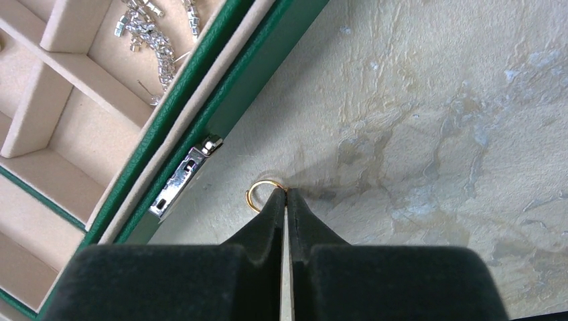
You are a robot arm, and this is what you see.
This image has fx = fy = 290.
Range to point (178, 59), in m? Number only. 0.093
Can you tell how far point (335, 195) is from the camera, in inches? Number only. 6.0
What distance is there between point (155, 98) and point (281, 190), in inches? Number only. 2.7
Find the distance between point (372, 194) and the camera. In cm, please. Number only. 14.8
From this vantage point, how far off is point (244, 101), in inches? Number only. 4.7
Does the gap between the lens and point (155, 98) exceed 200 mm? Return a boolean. False
